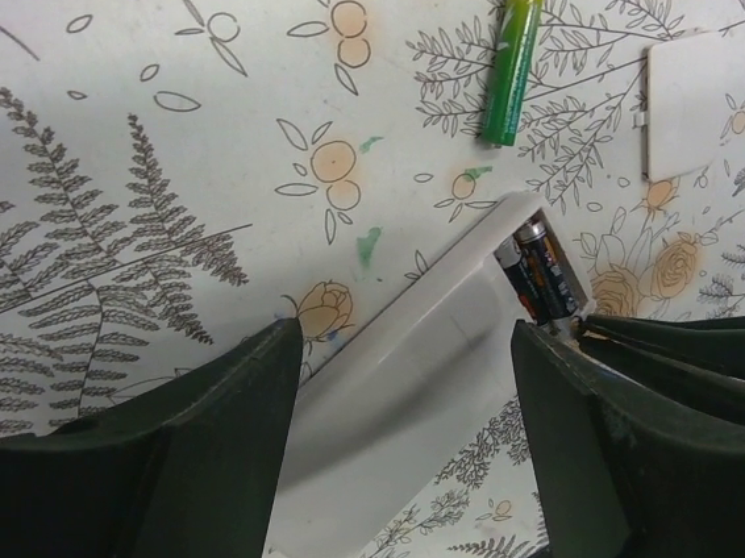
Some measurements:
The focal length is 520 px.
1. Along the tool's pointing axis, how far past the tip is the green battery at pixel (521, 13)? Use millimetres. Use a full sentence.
The axial distance from the jaws to the green battery at pixel (521, 13) is 65 millimetres.
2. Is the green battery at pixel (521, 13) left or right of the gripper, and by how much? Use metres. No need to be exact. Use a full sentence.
Lining my fingers up with the green battery at pixel (521, 13) takes a sideways move of 0.03 metres right.
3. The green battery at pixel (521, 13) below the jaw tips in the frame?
No.
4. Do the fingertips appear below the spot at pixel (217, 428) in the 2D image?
No.
